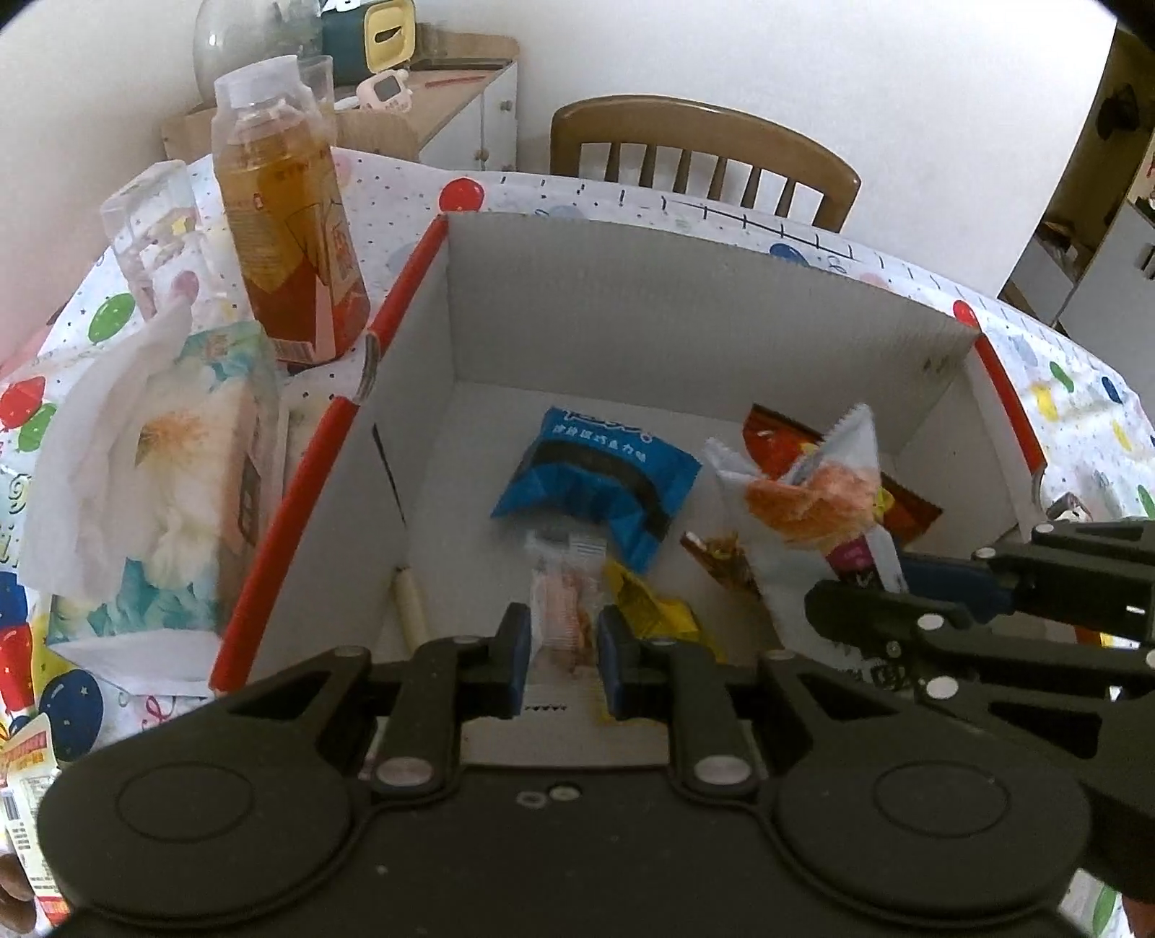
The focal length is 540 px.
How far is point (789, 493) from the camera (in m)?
0.152
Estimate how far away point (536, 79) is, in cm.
82.1
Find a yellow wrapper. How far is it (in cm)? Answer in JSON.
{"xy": [650, 607], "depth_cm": 18.6}
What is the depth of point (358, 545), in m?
0.170
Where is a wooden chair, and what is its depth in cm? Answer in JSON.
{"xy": [710, 130], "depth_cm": 60.4}
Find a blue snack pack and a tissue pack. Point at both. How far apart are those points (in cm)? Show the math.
Blue snack pack: pixel (600, 484), depth: about 21.5 cm
Tissue pack: pixel (159, 462), depth: about 15.5 cm
Offset across the image: about 16.1 cm
Depth offset = 21.5 - 15.5 = 6.0 cm
Distance = sqrt(offset across the image^2 + depth offset^2) = sqrt(16.1^2 + 6.0^2) = 17.2 cm
